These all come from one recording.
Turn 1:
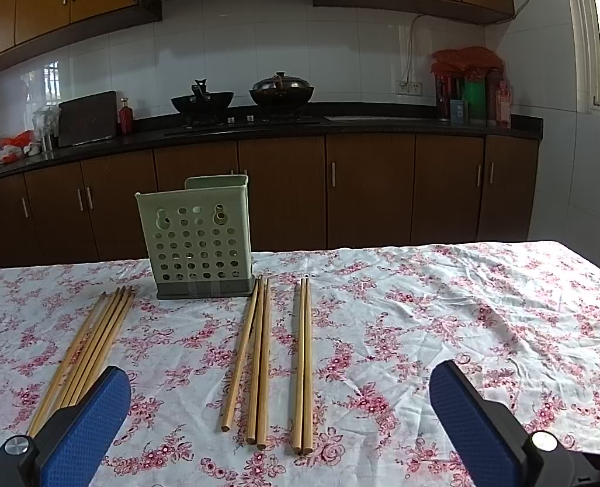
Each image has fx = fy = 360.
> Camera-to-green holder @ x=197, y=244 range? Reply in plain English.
Its depth is about 424mm.
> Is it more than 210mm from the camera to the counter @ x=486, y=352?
Yes
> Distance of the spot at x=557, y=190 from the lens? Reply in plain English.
Depth: 1492mm.
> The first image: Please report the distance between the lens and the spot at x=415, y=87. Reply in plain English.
Around 1998mm.
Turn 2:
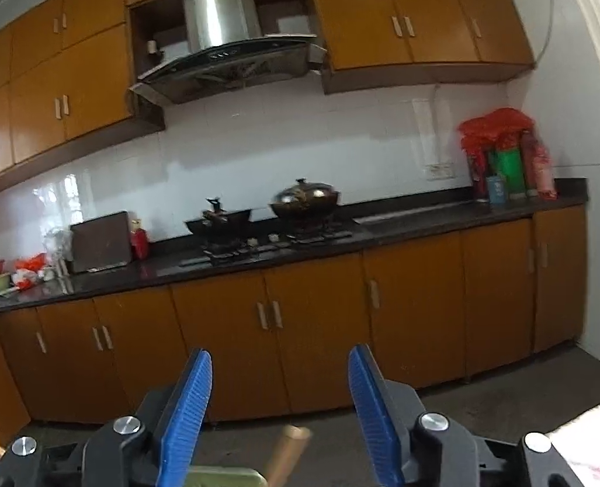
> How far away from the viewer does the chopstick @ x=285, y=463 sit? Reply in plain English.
Depth: 164mm.
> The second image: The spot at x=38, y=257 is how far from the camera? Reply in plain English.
The spot at x=38, y=257 sits about 1870mm away.
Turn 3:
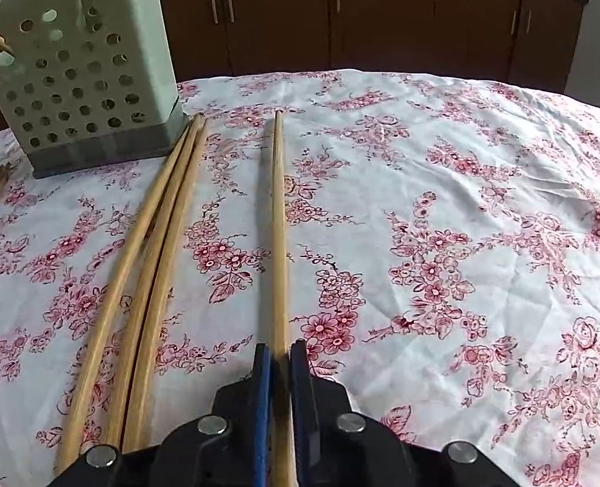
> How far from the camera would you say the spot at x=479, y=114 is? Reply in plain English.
273mm.
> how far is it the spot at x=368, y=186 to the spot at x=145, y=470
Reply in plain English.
Approximately 178mm.
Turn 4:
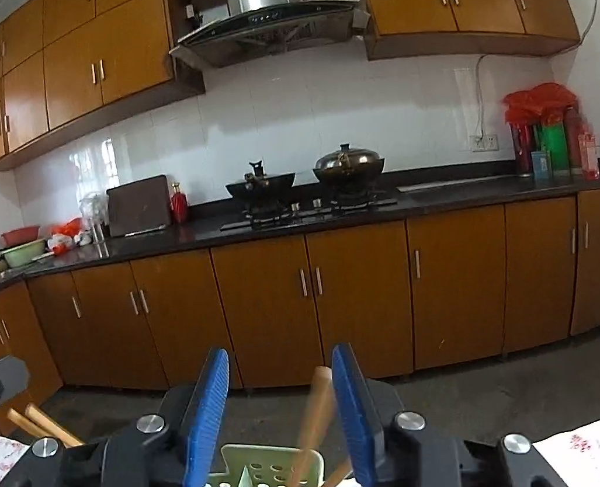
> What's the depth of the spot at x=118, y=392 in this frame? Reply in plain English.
Maybe 1683mm.
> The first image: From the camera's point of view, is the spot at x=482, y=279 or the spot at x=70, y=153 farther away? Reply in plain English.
The spot at x=70, y=153 is the farther one.
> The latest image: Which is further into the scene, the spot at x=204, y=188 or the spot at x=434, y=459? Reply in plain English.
The spot at x=204, y=188 is farther.
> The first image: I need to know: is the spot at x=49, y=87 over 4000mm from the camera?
No
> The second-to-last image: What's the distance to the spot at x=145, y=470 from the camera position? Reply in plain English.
The spot at x=145, y=470 sits about 62mm away.
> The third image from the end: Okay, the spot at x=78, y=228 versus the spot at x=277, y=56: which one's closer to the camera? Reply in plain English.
The spot at x=277, y=56 is closer to the camera.
